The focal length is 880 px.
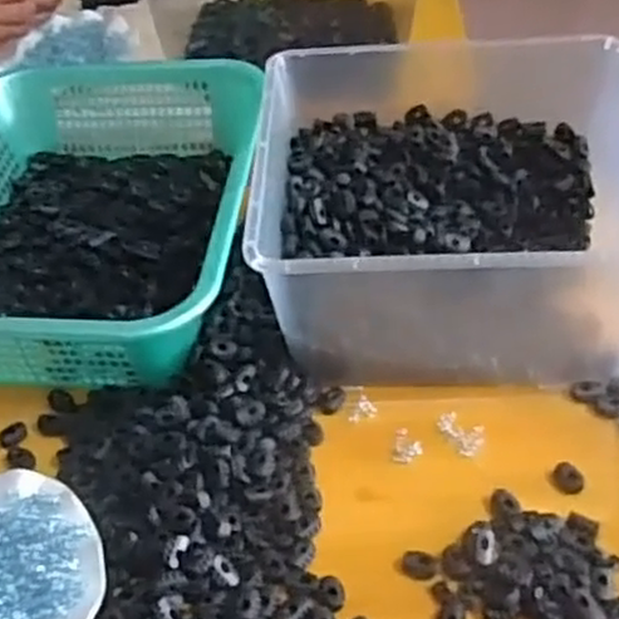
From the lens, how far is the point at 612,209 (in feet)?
2.417

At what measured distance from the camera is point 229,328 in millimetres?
674

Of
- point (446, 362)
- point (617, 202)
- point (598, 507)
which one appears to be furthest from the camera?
point (617, 202)

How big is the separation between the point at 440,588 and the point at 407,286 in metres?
0.216

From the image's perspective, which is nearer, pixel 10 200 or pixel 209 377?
pixel 209 377

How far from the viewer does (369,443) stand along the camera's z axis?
631 millimetres

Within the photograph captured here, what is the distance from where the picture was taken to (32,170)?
88.7 centimetres

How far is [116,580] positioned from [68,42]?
73.7 centimetres

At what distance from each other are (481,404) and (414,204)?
7.36 inches

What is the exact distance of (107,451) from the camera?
0.618m

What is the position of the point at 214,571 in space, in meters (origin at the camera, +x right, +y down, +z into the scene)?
(-0.060, 0.165, 0.539)

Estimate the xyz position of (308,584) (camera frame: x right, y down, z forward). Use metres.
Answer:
(-0.001, 0.174, 0.547)

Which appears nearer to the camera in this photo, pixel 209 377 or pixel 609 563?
pixel 609 563

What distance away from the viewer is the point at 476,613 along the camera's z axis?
53.1 centimetres

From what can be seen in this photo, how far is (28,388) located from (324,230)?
26.7 cm

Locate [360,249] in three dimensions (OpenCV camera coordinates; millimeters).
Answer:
(41, -48, 709)

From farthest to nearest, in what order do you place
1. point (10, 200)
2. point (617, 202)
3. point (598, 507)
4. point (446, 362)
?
point (10, 200)
point (617, 202)
point (446, 362)
point (598, 507)

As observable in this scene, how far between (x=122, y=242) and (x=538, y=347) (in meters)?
0.365

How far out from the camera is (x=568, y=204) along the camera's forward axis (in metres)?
0.774

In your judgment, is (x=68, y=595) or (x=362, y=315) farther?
(x=362, y=315)

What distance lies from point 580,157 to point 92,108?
1.712 ft

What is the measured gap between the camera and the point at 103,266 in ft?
2.488

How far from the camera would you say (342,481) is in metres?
0.608
